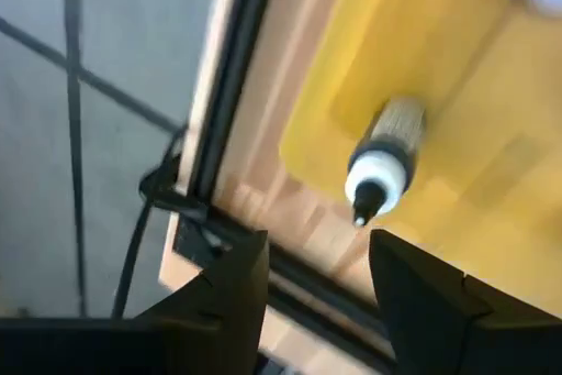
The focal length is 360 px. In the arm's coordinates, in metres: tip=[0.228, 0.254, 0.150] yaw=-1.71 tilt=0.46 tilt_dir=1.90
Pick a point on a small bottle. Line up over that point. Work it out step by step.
Small bottle: pixel (382, 176)
Where the gripper would land: (384, 125)
Gap right in the picture ≈ 0.007 m
Gap up in the picture ≈ -0.013 m
Picture right, in the arm's axes = (cos(yaw), sin(yaw)) = (cos(-1.71), sin(-1.71)) = (-0.139, -0.990)
Picture up, in the arm's axes = (-sin(yaw), cos(yaw)) = (0.990, -0.139)
Move = gap right * picture right + gap up * picture up = 0.007 * (-0.139, -0.990) + (-0.013) * (0.990, -0.139) = (-0.014, -0.005) m
Target = tip + move = (0.228, 0.254) + (-0.014, -0.005) = (0.214, 0.249) m
Distance to move = sqrt((-0.014)^2 + (-0.005)^2) = 0.015 m
Already lined up (within 0.02 m)? 0.015 < 0.02, so yes
